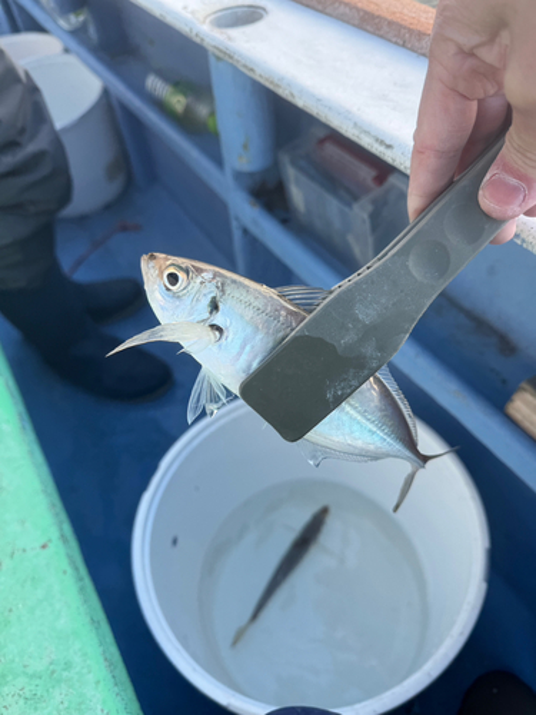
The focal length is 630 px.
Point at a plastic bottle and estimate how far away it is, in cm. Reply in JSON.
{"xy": [185, 103], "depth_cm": 120.2}
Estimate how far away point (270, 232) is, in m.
1.023
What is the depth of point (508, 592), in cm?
108.7
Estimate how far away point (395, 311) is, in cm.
44.5
